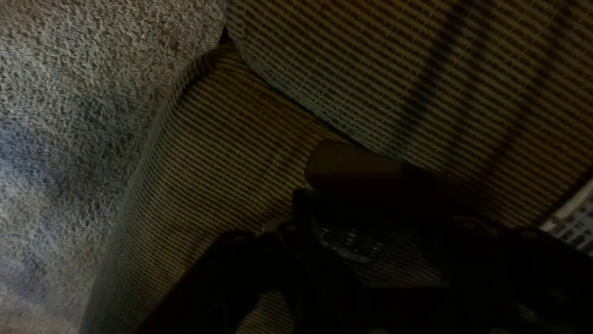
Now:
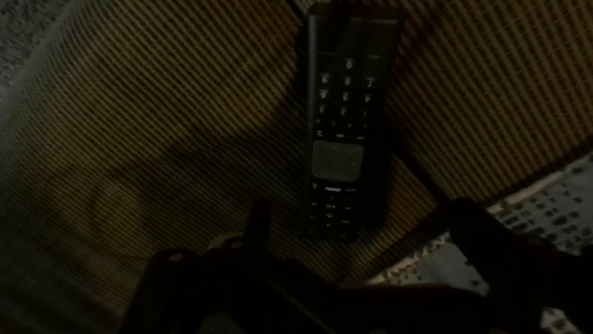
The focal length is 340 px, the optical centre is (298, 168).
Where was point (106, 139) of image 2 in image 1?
[187, 246]
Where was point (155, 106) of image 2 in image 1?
[216, 211]
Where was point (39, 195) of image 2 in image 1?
[149, 302]
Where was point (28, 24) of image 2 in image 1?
[121, 159]
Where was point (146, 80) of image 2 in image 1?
[205, 194]
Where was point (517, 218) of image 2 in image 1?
[572, 231]
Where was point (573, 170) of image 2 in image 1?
out of view
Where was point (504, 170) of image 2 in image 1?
[543, 186]
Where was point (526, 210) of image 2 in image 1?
[579, 221]
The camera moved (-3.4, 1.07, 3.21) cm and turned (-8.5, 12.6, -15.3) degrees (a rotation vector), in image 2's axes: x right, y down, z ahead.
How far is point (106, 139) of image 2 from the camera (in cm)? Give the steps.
Match in image 1: (187, 246)
Lens distortion: small
Without the rotation = (187, 246) rotated by (8.5, -12.6, 15.3) degrees = (88, 155)
Shift in x = 88 − 106 = -18 px
Pixels from centre = 88 − 298 = -210 px
Depth = (focal length × move right − pixels from centre × move ahead) / shift = (340 × (-3.4) − (-210) × 3.21) / (-18) = (-1156 − (-674.1)) / (-18) = -481.9 / (-18) = 26.8 cm
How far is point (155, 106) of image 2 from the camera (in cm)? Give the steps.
Match in image 1: (216, 211)
Lens distortion: small
Without the rotation = (216, 211) rotated by (8.5, -12.6, 15.3) degrees = (130, 127)
Shift in x = 130 − 155 = -25 px
Pixels from centre = 130 − 298 = -168 px
Depth = (focal length × move right − pixels from centre × move ahead) / shift = (340 × (-3.4) − (-168) × 3.21) / (-25) = (-1156 − (-539.28)) / (-25) = -616.72 / (-25) = 24.7 cm
